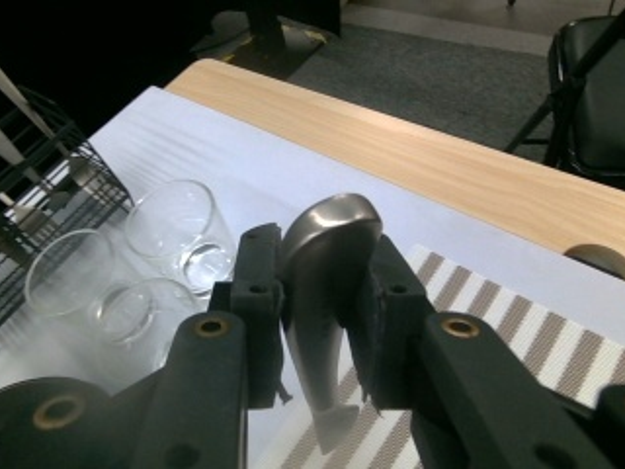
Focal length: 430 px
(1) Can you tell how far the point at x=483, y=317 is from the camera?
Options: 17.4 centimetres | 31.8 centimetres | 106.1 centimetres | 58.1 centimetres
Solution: 31.8 centimetres
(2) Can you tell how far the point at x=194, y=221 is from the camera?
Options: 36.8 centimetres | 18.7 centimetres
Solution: 36.8 centimetres
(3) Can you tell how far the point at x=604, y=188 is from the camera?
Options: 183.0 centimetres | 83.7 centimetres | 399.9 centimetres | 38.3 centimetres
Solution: 38.3 centimetres
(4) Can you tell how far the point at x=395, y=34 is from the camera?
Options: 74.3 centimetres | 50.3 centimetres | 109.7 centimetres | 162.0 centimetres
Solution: 162.0 centimetres
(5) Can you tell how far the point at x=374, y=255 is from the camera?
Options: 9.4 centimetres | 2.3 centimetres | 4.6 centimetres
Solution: 9.4 centimetres
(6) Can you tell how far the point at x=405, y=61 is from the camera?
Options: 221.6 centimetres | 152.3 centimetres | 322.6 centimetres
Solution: 152.3 centimetres
